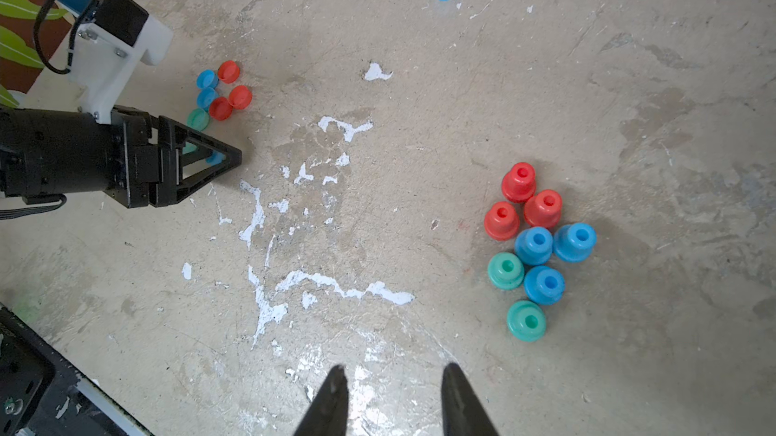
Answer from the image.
**By how much, and which way, is the red cap at (500, 223) off to the side of the gripper?**
right by 7.7 centimetres

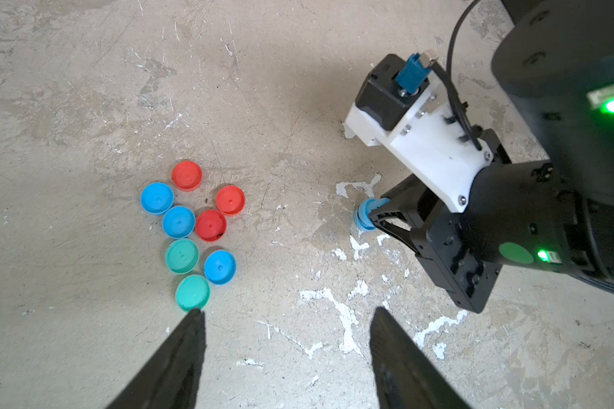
**By how much, and which way, is the small round blue plastic cap at (221, 263) off to the side of the gripper?**
left by 5.8 centimetres

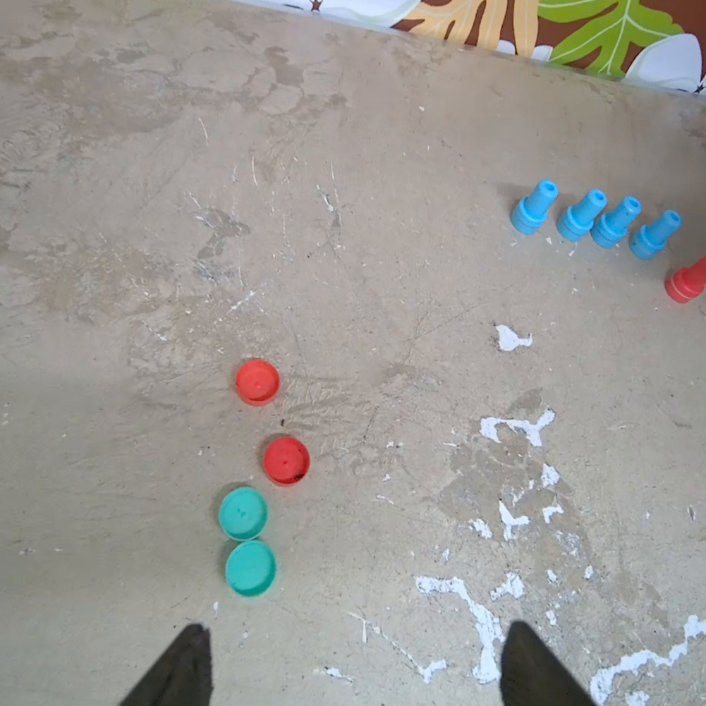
**By how much, and which way, is the red round cap at (257, 379) off to the side of the gripper?**
left by 6.4 centimetres

